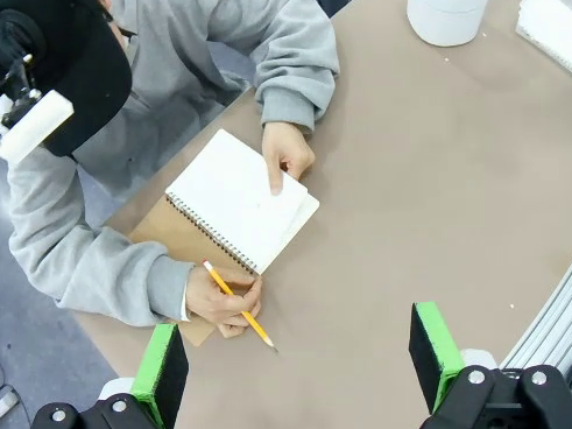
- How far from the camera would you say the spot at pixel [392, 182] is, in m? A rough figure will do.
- The range from the camera to the spot at pixel [392, 182] is 0.63 m.
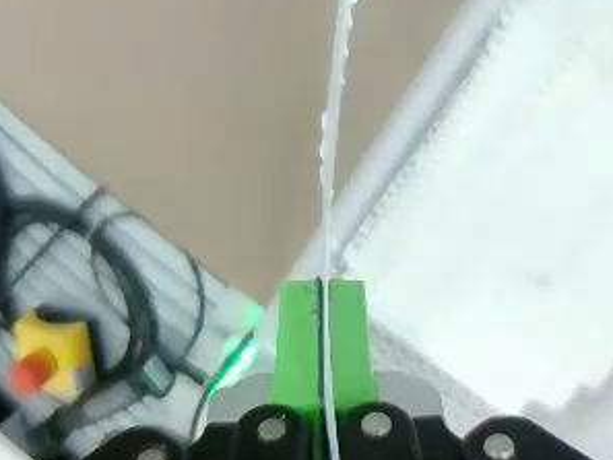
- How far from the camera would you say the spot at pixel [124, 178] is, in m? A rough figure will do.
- The range from the camera to the spot at pixel [124, 178] is 0.52 m.
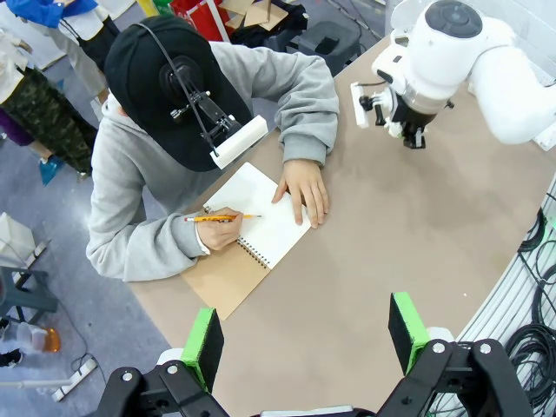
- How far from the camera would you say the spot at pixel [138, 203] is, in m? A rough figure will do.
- The range from the camera to the spot at pixel [138, 203] is 0.67 m.
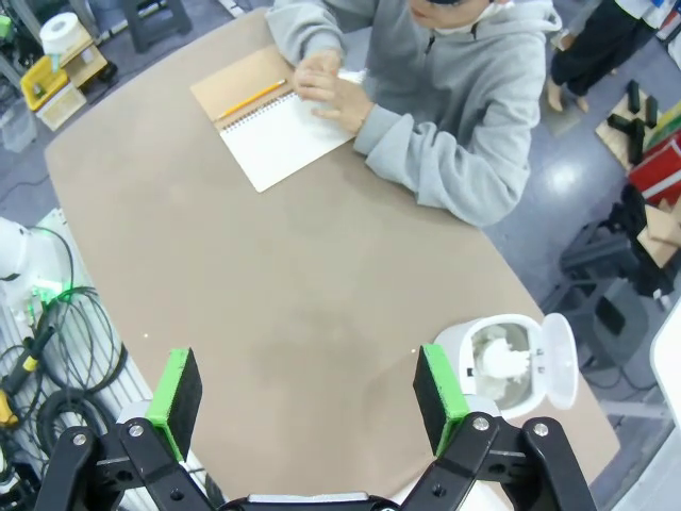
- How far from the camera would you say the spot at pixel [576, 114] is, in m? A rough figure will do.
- The range from the camera to the spot at pixel [576, 114] is 1.80 m.
